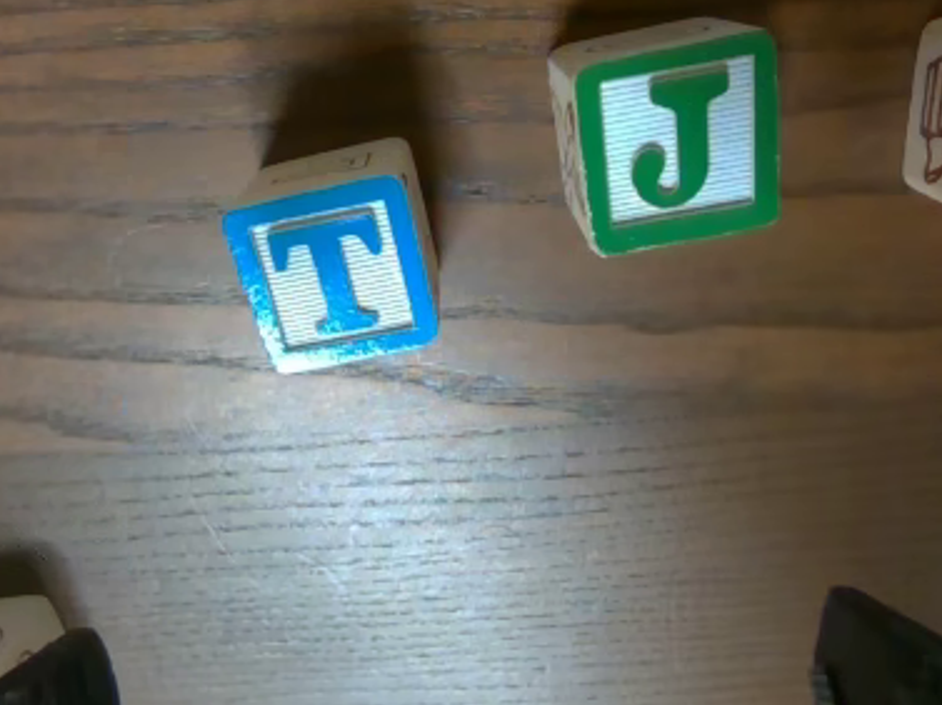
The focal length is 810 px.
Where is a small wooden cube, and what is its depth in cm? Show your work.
Location: (328, 226)
Endpoints: (240, 279), (430, 237)
Span in pixels = sqrt((430 - 240)^2 + (279 - 237)^2) = 195 px
Physical span ≈ 3.2 cm
Depth = focal length * physical span / span in pixels = 810 * 3.2 / 195 = 13.3 cm
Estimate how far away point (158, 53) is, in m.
0.14
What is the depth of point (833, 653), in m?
0.09
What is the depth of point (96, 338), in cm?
17.1
